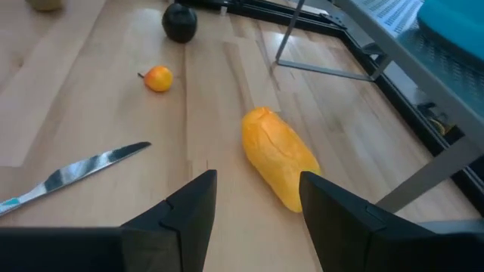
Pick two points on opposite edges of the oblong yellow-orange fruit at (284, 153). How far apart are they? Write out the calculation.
Real size ≈ 5.3 cm
Edge pixels: (260, 173), (301, 140)
Apparent size = √((301 - 260)² + (173 - 140)²) = 53 px
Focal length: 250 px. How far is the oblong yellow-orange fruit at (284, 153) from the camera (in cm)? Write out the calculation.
Distance from the camera = focal length × real size / apparent size = 250 × 5.3 / 53 = 25.0 cm
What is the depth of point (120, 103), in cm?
28.2
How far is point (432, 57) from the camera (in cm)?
20.4
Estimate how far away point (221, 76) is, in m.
0.372
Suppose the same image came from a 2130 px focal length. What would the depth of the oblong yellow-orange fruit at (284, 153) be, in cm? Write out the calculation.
Distance from the camera = focal length × real size / apparent size = 2130 × 5.3 / 53 = 213.0 cm
